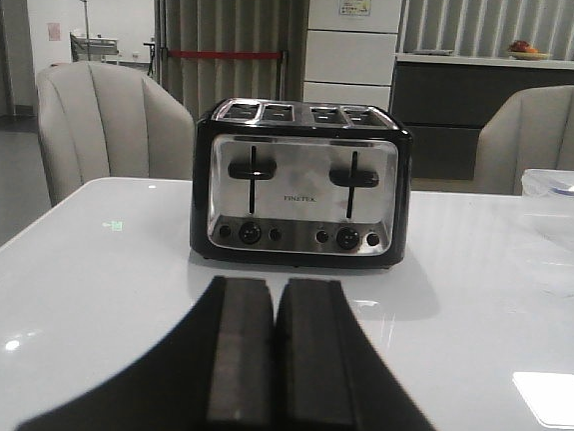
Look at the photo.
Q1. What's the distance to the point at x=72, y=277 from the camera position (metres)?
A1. Somewhere near 0.554 metres.

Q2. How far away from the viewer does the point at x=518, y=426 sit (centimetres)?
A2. 37.7 centimetres, roughly.

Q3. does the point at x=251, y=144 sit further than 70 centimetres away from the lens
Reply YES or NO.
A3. NO.

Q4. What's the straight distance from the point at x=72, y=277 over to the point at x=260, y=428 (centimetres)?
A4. Around 54.0 centimetres.

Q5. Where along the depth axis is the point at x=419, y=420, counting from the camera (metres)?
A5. That's 0.073 metres.

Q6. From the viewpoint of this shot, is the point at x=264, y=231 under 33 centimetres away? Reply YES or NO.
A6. NO.

